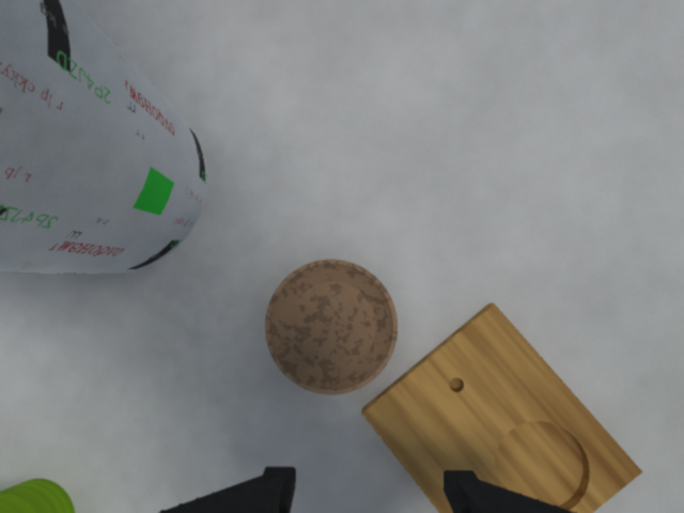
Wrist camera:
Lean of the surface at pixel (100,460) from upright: 90 degrees
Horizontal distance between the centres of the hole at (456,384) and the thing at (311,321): 6.4 centimetres
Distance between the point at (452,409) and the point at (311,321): 7.7 centimetres
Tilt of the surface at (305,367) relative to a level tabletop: 42 degrees
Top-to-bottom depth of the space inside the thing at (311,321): 1.0 centimetres
